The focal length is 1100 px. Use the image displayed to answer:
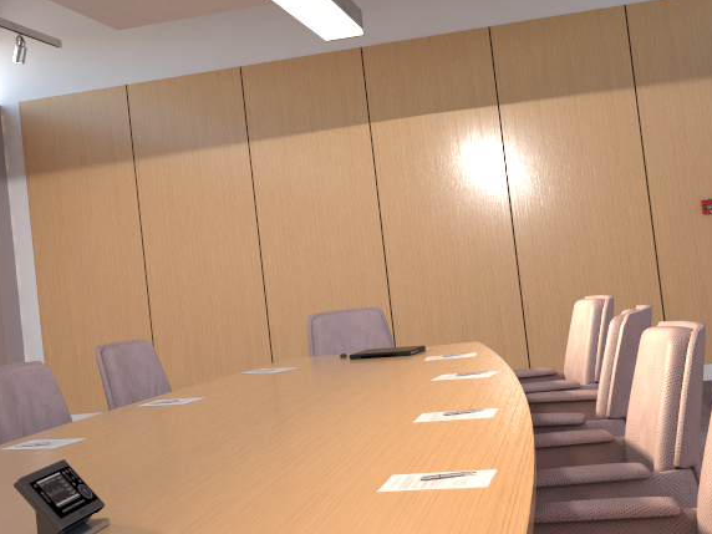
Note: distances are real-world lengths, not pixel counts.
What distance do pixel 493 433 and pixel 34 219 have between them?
7883 millimetres

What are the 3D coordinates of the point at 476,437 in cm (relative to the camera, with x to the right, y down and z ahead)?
(31, 44, 288)

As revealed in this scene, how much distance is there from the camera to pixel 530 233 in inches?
359

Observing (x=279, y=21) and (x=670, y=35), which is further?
(x=279, y=21)

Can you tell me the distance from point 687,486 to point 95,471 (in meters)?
1.57

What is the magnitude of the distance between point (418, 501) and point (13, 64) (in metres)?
8.80

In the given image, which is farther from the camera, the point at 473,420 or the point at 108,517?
the point at 473,420

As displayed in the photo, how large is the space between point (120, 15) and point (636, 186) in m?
4.27

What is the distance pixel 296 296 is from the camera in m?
9.53

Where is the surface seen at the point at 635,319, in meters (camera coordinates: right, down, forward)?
(0.97, 0.18, 3.93)

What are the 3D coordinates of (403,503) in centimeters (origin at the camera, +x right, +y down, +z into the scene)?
(9, 46, 220)

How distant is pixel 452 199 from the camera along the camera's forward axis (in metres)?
9.24

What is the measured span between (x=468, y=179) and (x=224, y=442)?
20.5ft

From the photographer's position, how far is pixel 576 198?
9.04 metres

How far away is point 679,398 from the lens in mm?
3017

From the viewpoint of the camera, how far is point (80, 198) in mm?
9910

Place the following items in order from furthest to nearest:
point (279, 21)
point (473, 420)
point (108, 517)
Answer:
point (279, 21) → point (473, 420) → point (108, 517)

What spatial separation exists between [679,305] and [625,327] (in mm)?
5273

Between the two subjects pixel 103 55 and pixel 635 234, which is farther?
pixel 103 55

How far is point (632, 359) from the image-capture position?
155 inches

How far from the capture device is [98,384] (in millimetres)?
9919

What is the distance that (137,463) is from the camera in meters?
3.01

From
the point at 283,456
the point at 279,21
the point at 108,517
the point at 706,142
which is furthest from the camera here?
the point at 279,21
